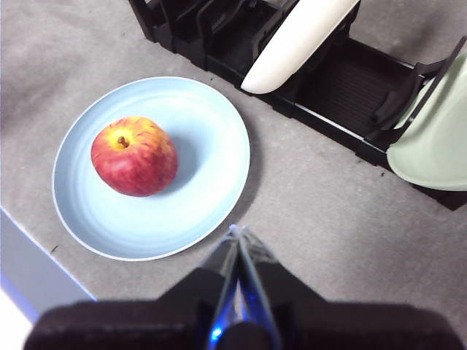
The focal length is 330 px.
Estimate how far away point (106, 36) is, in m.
0.430
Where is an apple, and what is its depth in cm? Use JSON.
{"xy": [135, 156], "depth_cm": 27.7}
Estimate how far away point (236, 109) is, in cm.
33.7
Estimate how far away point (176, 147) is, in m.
0.356
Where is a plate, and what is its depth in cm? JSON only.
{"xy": [205, 183], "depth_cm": 33.2}
